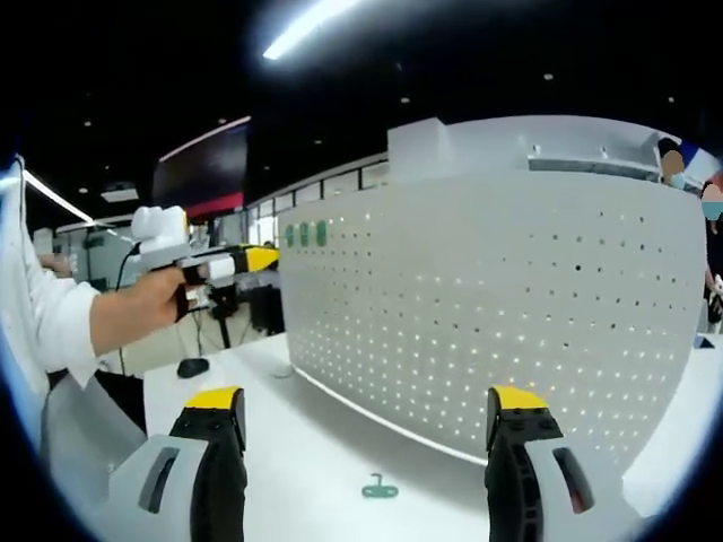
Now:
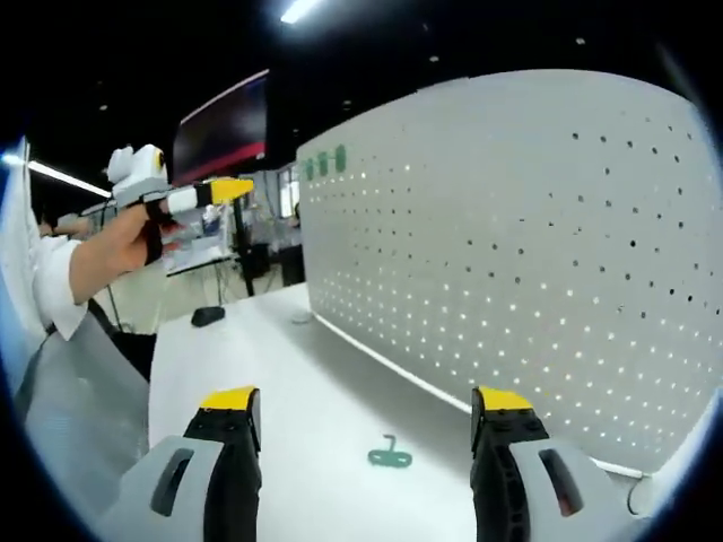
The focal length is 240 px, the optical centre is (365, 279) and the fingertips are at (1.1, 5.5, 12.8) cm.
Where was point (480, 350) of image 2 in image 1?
[467, 393]
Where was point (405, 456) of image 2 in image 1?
[392, 488]
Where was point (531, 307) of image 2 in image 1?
[511, 355]
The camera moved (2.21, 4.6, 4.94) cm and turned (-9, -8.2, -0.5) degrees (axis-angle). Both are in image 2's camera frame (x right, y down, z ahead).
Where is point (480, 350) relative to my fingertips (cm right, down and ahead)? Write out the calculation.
Match in image 1: (467, 393)
Lens distortion: too large to triangulate
Depth ≈ 22.2 cm
Right of the camera ≈ 12.0 cm
Down from the camera ≈ 7.4 cm
Offset = (right, down, depth) − fingertips = (12.0, 7.4, 22.2) − (1.1, 5.5, 12.8) = (10.9, 1.9, 9.4) cm
Between the fingers? no
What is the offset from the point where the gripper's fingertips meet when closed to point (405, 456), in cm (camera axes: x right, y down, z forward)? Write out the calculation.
Match in image 1: (392, 488)
Lens distortion: too large to triangulate
Depth ≈ 18.1 cm
Right of the camera ≈ 3.8 cm
Down from the camera ≈ 16.9 cm
Offset = (right, down, depth) − fingertips = (3.8, 16.9, 18.1) − (1.1, 5.5, 12.8) = (2.7, 11.4, 5.3) cm
Between the fingers? no
